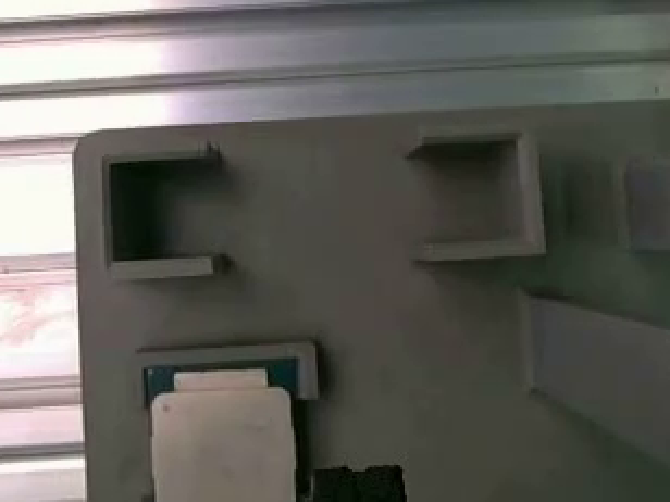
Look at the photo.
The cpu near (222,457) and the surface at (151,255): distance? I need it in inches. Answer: 2.6 inches
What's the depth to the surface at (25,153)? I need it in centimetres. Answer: 28.3 centimetres
